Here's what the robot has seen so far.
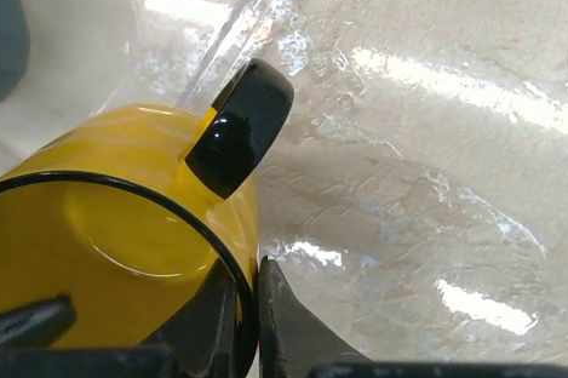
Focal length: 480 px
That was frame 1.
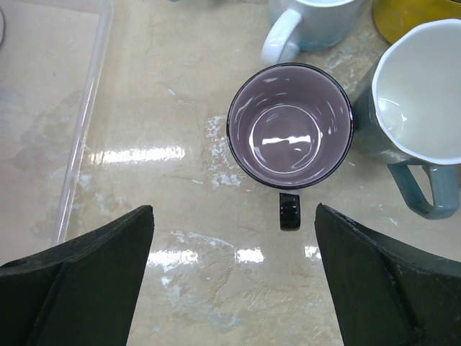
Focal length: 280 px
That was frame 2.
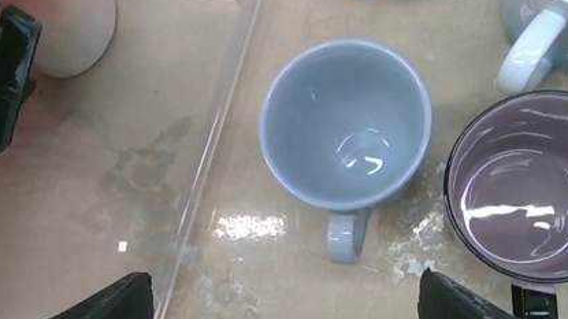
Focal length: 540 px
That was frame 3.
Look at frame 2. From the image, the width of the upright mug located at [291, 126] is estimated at 3.4 inches.
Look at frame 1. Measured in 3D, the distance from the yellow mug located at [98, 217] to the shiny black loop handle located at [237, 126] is 3.6 inches.
